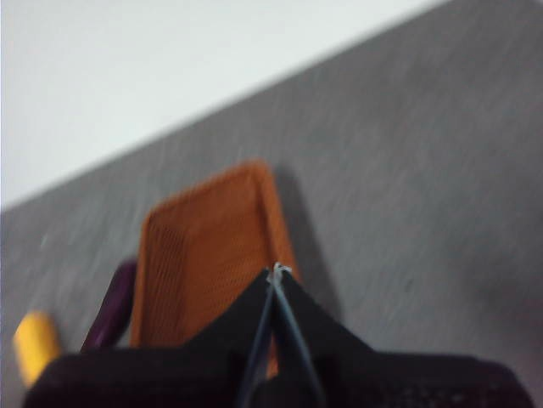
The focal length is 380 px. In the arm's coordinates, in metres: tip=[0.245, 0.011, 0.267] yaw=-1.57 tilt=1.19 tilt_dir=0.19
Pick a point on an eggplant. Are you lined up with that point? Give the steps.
Eggplant: at (110, 325)
Spot straight below the gripper: below the image
Error right in the image ~ -0.318 m
Error up in the image ~ 0.146 m
Image right, in the arm's axes = (cos(yaw), sin(yaw)) = (cos(-1.57), sin(-1.57)) = (0.001, -1.000)
Image up, in the arm's axes = (-sin(yaw), cos(yaw)) = (1.000, 0.001)
Move = error right * image right + error up * image up = -0.318 * (0.001, -1.000) + 0.146 * (1.000, 0.001) = (0.146, 0.318) m
Goal = tip + move = (0.245, 0.011) + (0.146, 0.318) = (0.391, 0.329) m
Distance to move = sqrt(0.146**2 + 0.318**2) = 0.350 m
Lined up (within 0.02 m)? 0.350 >= 0.02, so no
